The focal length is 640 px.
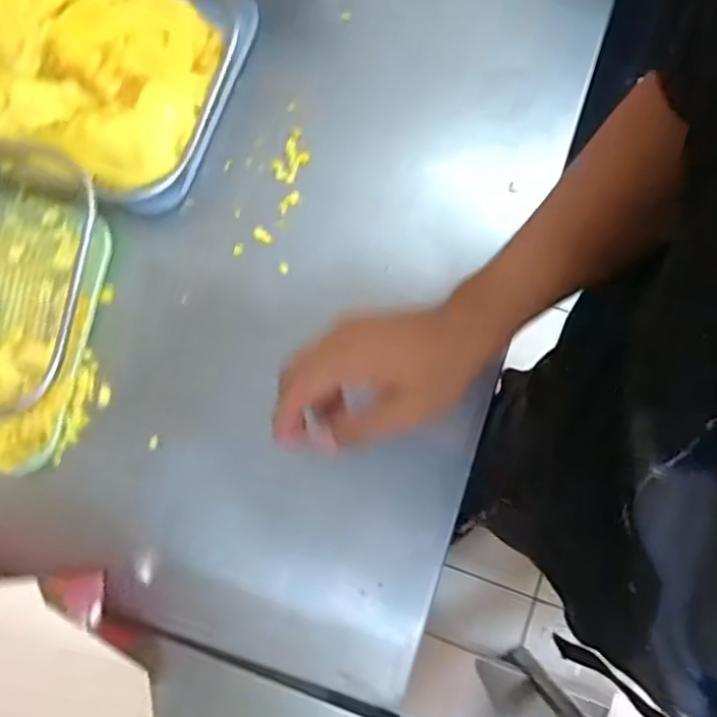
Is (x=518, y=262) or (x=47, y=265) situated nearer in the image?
(x=518, y=262)

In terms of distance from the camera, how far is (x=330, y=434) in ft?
1.32

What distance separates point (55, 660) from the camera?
0.39 meters

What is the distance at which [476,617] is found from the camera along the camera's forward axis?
1.23m

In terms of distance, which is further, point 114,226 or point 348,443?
point 114,226

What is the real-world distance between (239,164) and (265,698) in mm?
439

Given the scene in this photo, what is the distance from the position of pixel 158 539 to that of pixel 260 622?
0.334ft

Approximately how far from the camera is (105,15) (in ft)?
1.70

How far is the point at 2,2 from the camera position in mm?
504

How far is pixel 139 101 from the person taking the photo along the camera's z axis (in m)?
0.52

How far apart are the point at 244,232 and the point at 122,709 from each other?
0.35m

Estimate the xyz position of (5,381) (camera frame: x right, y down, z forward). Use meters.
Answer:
(-0.268, 0.017, 0.498)

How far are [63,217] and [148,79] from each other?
0.430ft

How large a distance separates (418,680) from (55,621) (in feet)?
2.63

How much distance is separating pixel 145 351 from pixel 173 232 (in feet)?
0.33

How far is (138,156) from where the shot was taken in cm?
52.5

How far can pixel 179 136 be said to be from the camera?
1.752 ft

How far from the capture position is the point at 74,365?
51.8 centimetres

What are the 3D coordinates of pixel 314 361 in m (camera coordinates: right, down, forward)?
(-0.027, 0.002, 0.407)

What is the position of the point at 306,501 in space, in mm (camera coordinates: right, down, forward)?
(-42, 116, 527)

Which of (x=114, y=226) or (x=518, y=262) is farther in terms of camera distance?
(x=114, y=226)
